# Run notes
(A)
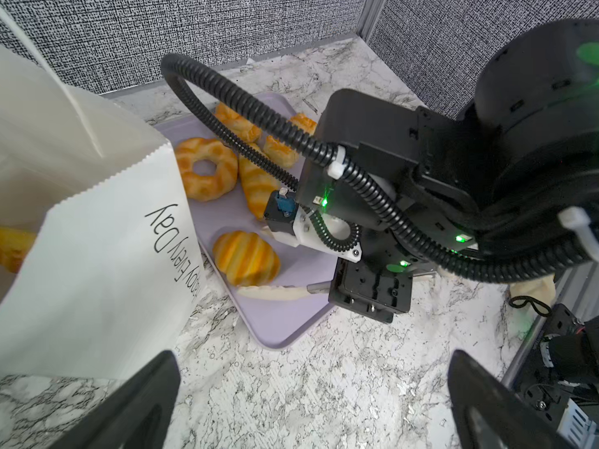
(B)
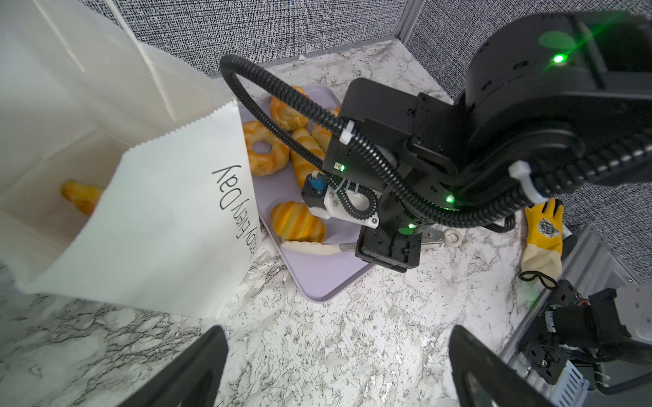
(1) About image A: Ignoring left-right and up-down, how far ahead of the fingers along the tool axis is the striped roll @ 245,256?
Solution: approximately 23.3 cm
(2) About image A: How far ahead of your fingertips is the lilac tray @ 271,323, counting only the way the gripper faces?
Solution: approximately 20.1 cm
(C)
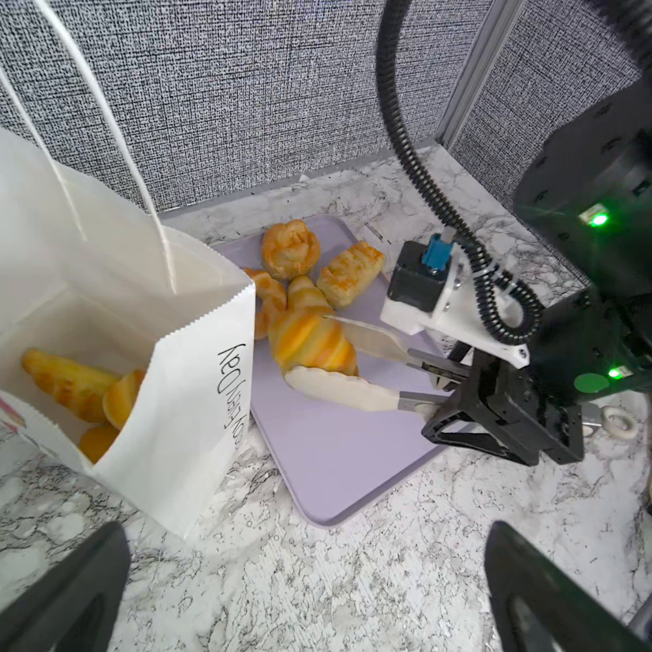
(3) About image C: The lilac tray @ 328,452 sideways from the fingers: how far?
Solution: right: 3.5 cm
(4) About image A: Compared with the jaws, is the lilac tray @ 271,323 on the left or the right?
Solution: left
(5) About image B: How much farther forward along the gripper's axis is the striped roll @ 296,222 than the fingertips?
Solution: approximately 24.1 cm
